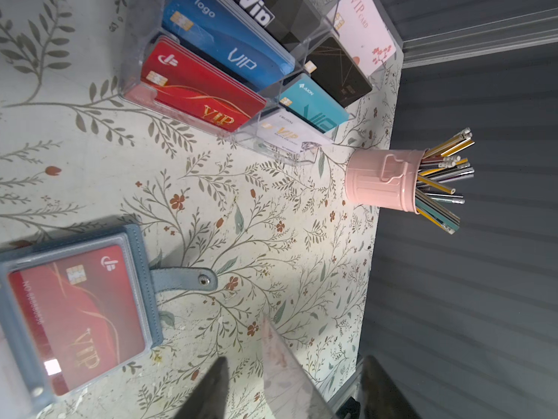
Q: Which side should I shove the red card at <74, 295> from, left or right, so it slides out of the frame across the closer side edge?
A: right
Q: If you edit the photo so the white card at <365, 38> and the red card at <74, 295> trade places, would the white card at <365, 38> then be on the right or left of the red card at <74, 295>?
A: left
Q: If rows were numbered upward starting from the bottom edge, which of the white card at <365, 38> or the red card at <74, 295> would be in a higher-numbered row?
A: the white card
Q: Rotating the image by a full turn, which half holds the white card at <365, 38>, right or left?
A: right
